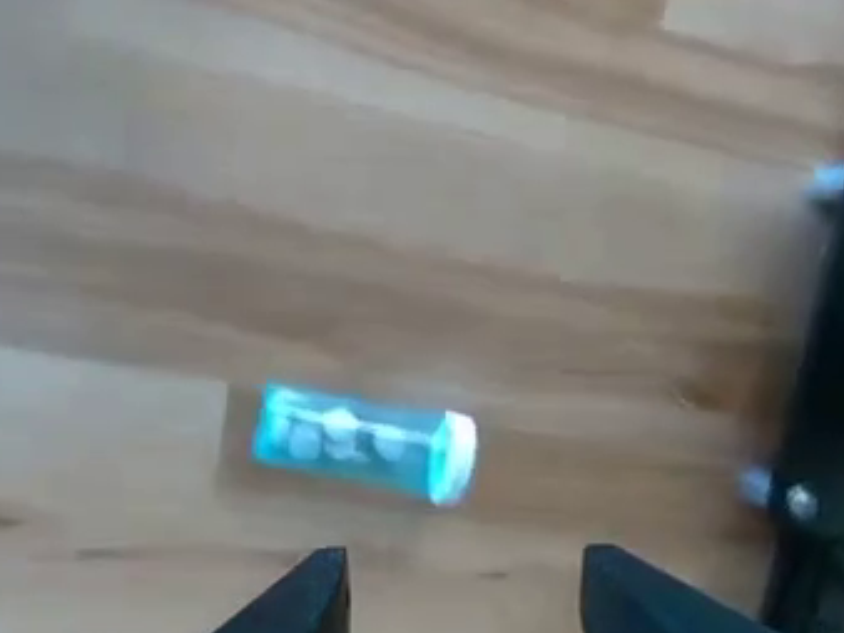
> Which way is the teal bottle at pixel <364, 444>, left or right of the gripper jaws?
left
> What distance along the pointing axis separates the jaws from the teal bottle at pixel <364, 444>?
5.5 inches
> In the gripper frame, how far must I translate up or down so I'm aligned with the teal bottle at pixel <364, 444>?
1.3 inches down
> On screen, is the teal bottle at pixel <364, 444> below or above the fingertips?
above
